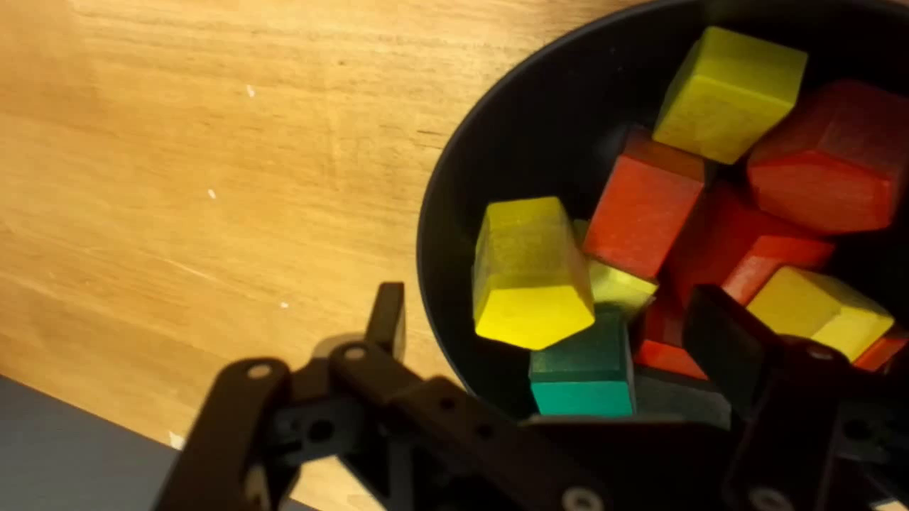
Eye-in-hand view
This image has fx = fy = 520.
more distant: the green block at 582,370 or the yellow block at 736,82: The green block
distance from camera to the red block at 655,185: 0.161 m
length estimate for the red block at 655,185: 0.043 m
the red block at 655,185 - width: 0.027 m
the black bowl at 531,147 / the green block at 582,370 distance: 0.079 m
